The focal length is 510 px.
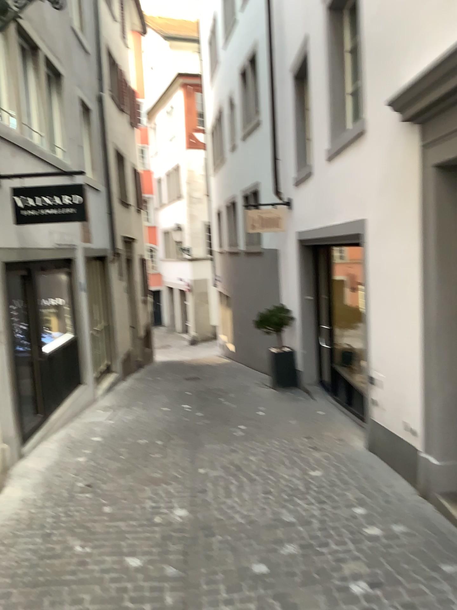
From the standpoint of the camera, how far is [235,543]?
130 inches

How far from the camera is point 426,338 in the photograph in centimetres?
363

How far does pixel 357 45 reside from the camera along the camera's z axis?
4.59 m

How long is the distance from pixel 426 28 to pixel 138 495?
401 centimetres

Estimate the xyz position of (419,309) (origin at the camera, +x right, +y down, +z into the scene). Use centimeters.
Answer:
(138, 5, 371)

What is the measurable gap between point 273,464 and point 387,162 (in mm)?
2849

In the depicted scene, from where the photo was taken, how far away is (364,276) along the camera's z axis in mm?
4805

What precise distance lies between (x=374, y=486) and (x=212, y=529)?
4.54 ft

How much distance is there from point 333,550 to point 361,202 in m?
2.93

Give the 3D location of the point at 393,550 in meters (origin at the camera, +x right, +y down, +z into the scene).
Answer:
(0.98, 1.48, 3.06)

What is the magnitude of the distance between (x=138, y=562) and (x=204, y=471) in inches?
63.5

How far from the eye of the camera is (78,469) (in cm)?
485

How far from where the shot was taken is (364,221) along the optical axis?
15.2 feet

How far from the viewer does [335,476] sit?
14.2 feet

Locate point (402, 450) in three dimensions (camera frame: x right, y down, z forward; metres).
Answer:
(1.44, 1.23, 4.25)

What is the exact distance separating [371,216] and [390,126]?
2.53 feet

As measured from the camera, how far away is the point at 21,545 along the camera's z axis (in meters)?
3.36

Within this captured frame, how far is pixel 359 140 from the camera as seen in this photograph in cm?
463
